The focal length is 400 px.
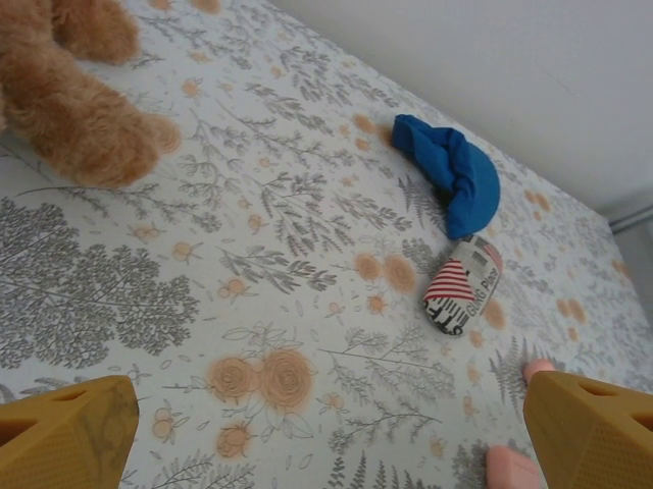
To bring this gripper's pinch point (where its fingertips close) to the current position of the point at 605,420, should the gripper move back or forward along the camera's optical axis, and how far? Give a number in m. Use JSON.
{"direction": "back", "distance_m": 0.023}

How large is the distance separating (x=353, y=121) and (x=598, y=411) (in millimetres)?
452

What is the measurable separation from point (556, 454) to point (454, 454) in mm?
311

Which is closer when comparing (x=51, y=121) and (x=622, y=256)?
(x=51, y=121)

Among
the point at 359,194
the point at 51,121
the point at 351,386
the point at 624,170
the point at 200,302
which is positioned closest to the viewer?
the point at 51,121

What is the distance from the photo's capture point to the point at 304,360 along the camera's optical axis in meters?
0.312

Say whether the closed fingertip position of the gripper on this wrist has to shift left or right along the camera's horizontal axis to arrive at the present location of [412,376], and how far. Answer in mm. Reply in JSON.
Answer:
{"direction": "right", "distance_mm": 81}

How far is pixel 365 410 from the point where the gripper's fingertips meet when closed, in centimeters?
25.1

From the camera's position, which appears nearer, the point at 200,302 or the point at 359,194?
the point at 200,302

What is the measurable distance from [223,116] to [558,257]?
56.1cm

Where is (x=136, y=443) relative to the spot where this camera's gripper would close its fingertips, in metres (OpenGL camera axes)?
(-0.109, -0.080, -0.135)

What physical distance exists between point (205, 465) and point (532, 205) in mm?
635

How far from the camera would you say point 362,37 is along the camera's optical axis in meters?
0.573

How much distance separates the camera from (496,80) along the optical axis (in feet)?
2.049

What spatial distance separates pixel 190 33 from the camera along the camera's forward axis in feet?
1.305

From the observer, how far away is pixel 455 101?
0.660 meters

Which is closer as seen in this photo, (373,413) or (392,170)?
(373,413)

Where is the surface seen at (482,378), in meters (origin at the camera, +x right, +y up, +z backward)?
(0.166, -0.139, -0.415)

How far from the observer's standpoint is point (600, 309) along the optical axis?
64.6 cm

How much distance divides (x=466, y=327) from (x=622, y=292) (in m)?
0.534

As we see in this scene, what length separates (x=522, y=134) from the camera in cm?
71.5

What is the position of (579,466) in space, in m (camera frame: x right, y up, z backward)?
(0.050, -0.043, -0.077)

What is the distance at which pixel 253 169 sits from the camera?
1.202 feet

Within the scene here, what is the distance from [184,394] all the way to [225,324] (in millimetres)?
55

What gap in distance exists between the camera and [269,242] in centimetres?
34.2

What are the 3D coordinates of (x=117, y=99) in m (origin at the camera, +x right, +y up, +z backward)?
(-0.123, 0.087, -0.239)

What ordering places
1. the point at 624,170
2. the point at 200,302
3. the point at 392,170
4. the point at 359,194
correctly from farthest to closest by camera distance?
the point at 624,170 → the point at 392,170 → the point at 359,194 → the point at 200,302
